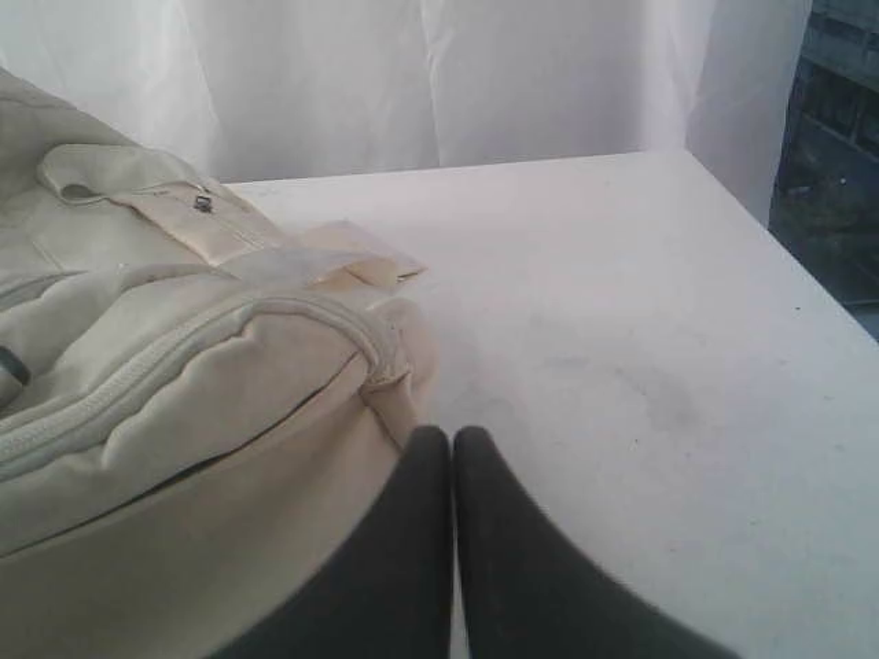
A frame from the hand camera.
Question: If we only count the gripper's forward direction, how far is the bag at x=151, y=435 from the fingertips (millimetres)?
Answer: Close to 75 mm.

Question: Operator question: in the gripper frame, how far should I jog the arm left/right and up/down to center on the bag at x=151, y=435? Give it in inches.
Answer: To center the bag at x=151, y=435 on the tool axis, the gripper moves 3.3 in to the left and 1.3 in down.

